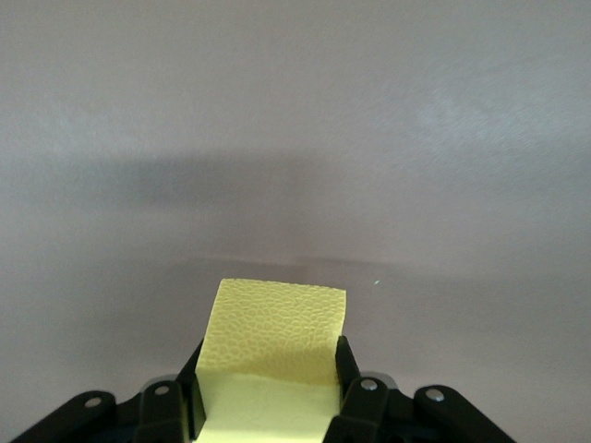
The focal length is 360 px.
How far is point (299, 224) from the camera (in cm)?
22.5
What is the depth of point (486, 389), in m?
0.237
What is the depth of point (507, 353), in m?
0.231
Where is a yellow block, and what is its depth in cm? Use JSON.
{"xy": [265, 365], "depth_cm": 12.4}
